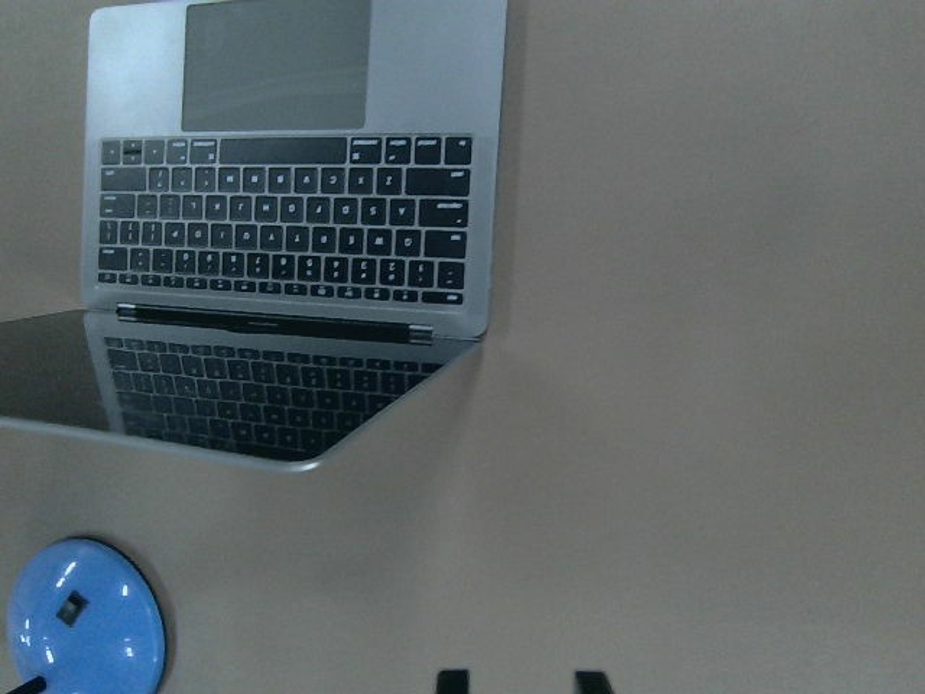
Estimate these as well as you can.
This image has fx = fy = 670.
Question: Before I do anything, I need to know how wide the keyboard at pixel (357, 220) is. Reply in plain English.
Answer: Measured across, the keyboard at pixel (357, 220) comes to 102 mm.

